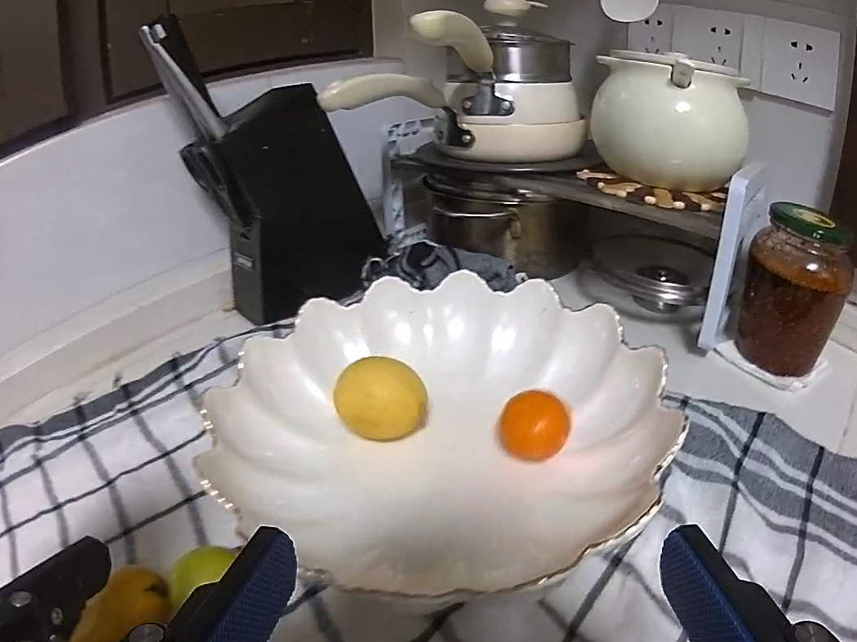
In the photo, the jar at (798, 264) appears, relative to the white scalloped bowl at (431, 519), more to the right.
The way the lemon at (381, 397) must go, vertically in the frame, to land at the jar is up.
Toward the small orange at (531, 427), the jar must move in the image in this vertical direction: down.
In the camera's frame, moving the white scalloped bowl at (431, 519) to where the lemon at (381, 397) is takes 4 centimetres left, 7 centimetres up and 4 centimetres forward.
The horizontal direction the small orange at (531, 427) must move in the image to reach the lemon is left.
